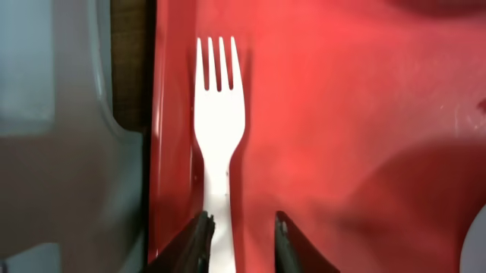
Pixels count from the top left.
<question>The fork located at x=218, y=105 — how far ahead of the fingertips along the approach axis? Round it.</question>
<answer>0.04 metres</answer>
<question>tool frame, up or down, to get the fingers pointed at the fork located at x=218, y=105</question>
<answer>up</answer>
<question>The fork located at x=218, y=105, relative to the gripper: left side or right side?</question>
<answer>left</answer>
